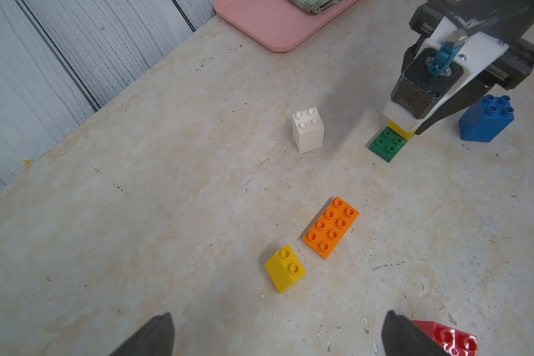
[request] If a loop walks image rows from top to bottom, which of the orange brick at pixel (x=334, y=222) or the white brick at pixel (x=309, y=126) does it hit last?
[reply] the orange brick
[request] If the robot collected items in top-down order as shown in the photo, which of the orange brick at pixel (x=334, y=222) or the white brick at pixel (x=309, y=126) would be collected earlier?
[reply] the white brick
